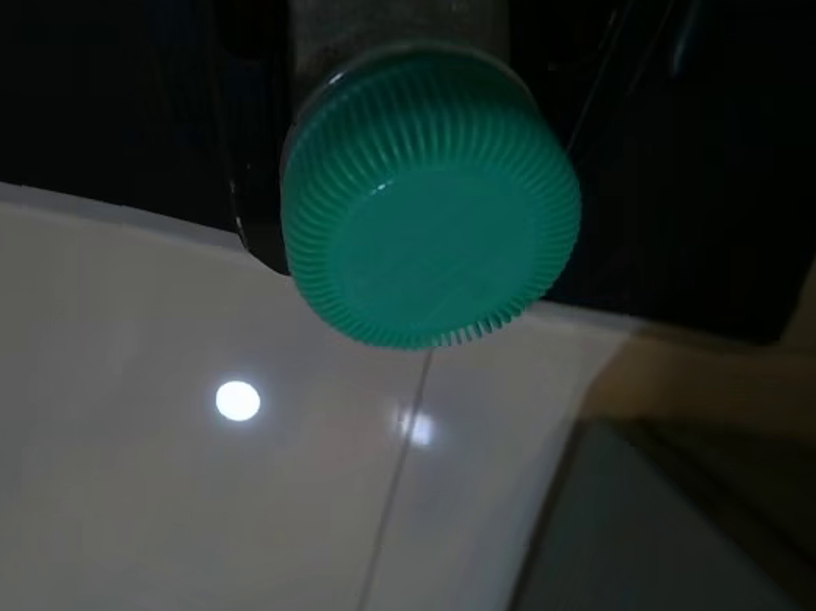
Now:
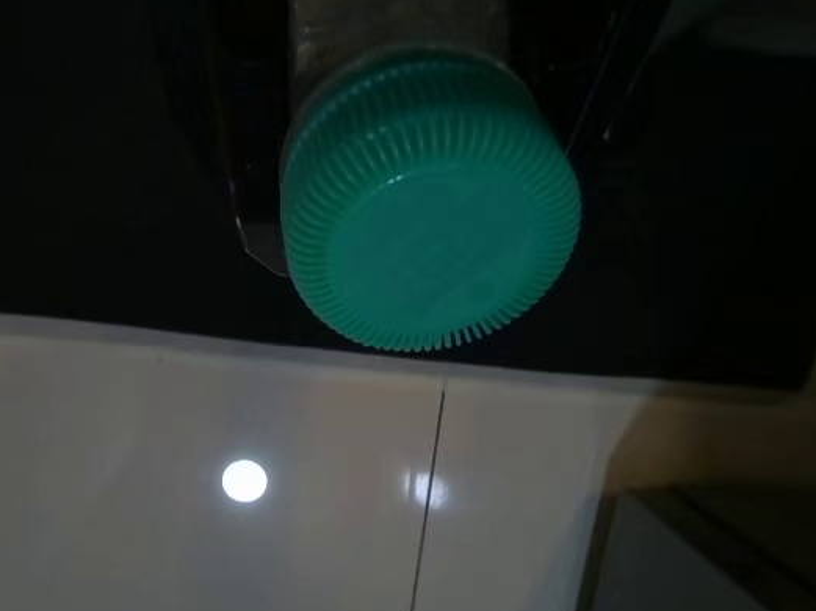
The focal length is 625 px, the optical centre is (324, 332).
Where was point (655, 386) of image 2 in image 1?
[639, 325]
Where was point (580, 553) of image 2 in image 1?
[549, 472]
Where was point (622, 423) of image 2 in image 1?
[604, 356]
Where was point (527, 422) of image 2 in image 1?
[515, 345]
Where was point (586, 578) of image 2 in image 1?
[551, 495]
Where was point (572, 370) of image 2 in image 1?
[564, 301]
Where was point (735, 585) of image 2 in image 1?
[679, 494]
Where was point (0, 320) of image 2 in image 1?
[36, 196]
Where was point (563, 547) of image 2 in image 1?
[534, 465]
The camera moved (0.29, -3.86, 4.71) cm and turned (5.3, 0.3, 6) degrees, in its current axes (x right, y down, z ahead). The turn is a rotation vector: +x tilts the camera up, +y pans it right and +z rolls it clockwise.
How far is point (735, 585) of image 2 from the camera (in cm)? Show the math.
In image 1: (679, 494)
Lens distortion: small
With the camera's turn undone = (679, 494) rotated by (-5.3, -0.3, -6) degrees = (702, 517)
Disparity in y = 517 - 585 = -68 px
Pixels from centre = 517 - 332 = 185 px
Depth = (focal length · move down - pixels from centre · move ahead) / disparity = (625 · (-3.86) - 185 · 4.71) / (-68) = (-2412.5 - 871.35) / (-68) = -3283.85 / (-68) = 48.3 cm
